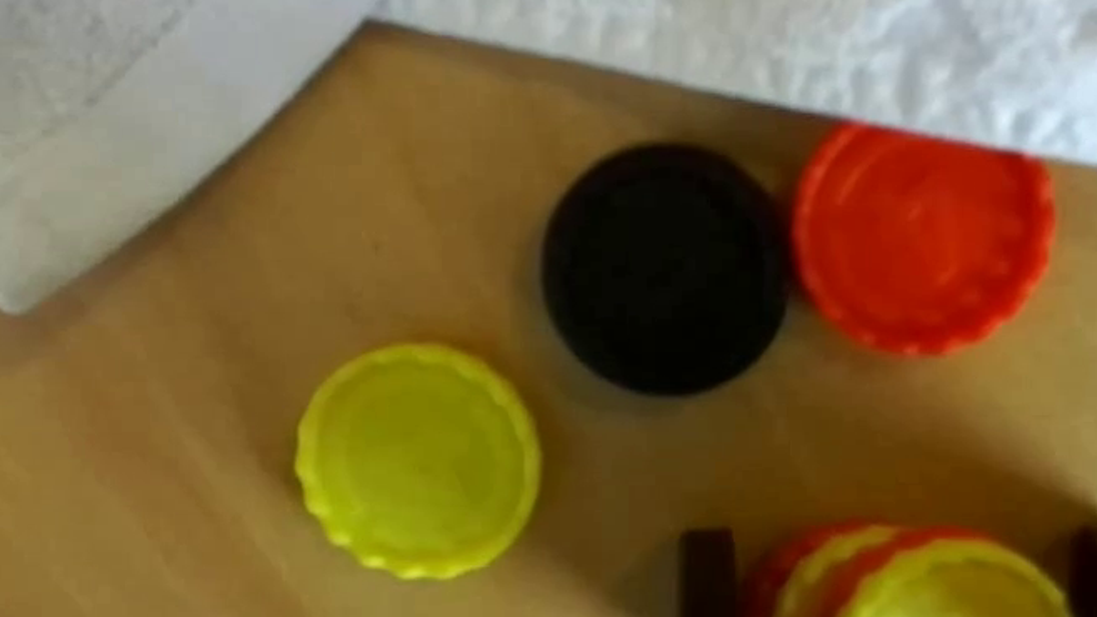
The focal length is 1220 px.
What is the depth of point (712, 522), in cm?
16.7
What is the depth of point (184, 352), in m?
0.161
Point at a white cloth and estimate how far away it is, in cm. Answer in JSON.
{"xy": [10, 22], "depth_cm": 13.8}
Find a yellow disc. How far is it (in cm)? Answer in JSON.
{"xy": [419, 447], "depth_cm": 16.1}
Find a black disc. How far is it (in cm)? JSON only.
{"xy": [662, 259], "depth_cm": 15.1}
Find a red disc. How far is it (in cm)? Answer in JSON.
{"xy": [922, 214], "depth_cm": 14.9}
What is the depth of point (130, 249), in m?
0.157
